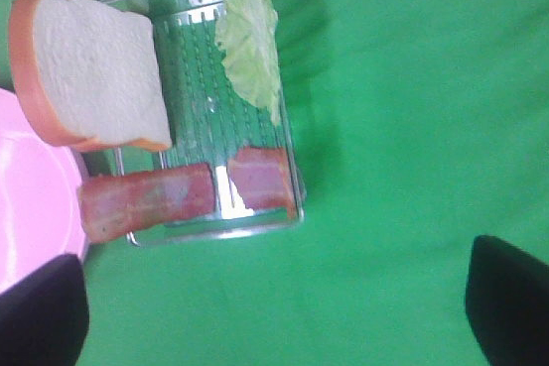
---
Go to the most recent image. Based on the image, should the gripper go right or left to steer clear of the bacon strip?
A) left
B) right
B
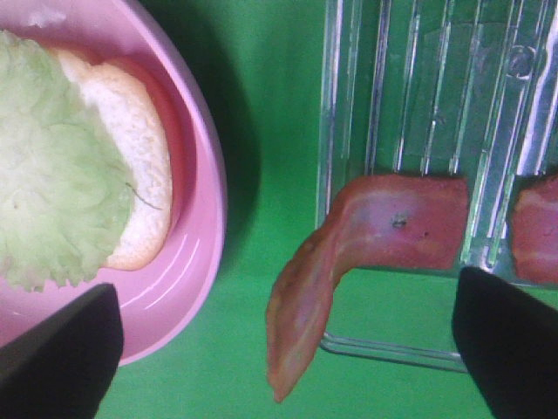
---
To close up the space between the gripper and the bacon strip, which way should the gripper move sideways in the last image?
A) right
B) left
A
